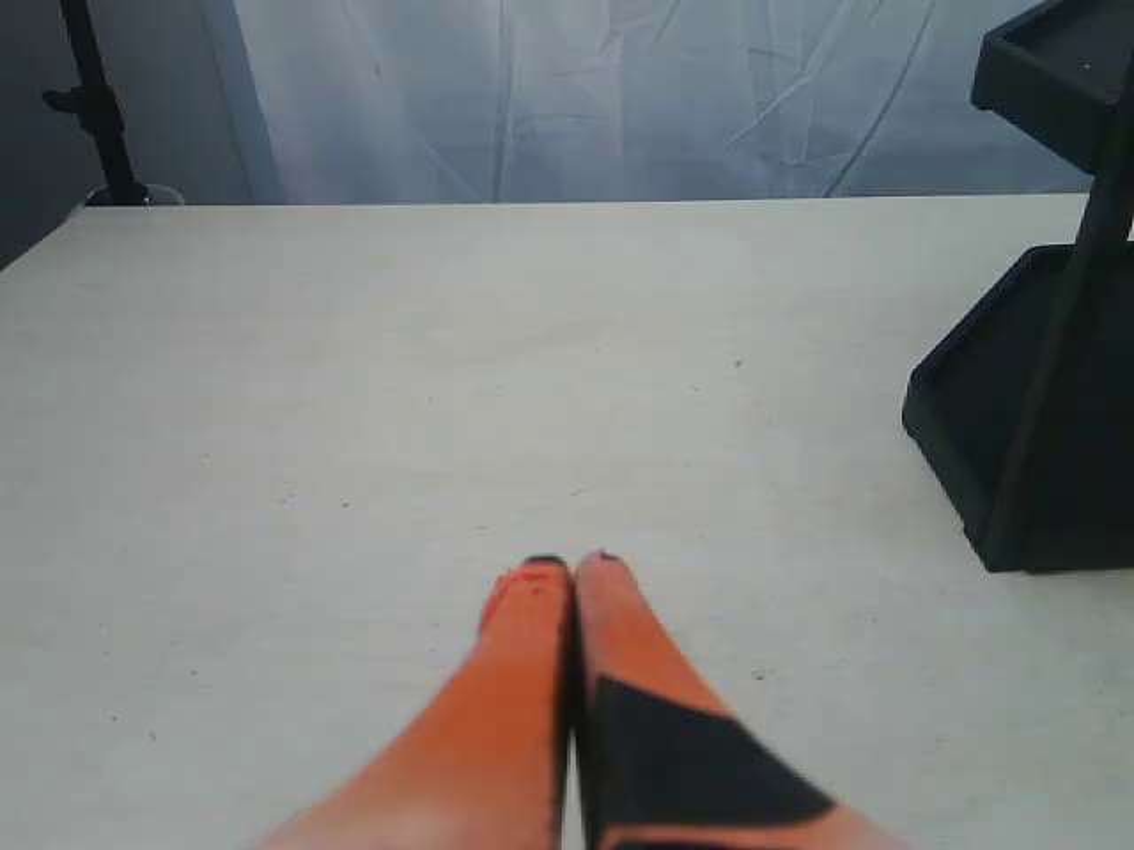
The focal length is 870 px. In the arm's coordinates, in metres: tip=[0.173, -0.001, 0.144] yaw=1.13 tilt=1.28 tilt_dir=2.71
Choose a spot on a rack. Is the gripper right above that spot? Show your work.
Rack: at (1046, 372)
Spot straight below the gripper: below the image
Gap right in the image ≈ 0.169 m
Gap up in the image ≈ 0.178 m
Image right, in the arm's axes = (cos(yaw), sin(yaw)) = (cos(1.13), sin(1.13)) = (0.427, 0.904)
Image up, in the arm's axes = (-sin(yaw), cos(yaw)) = (-0.904, 0.427)
Move = gap right × image right + gap up × image up = 0.169 × (0.427, 0.904) + 0.178 × (-0.904, 0.427) = (-0.089, 0.229) m
Goal = tip + move = (0.173, -0.001) + (-0.089, 0.229) = (0.084, 0.228) m
Length of the move = √((-0.089)² + 0.229²) = 0.246 m
Lined up (within 0.02 m)? 0.246 ≥ 0.02, so no
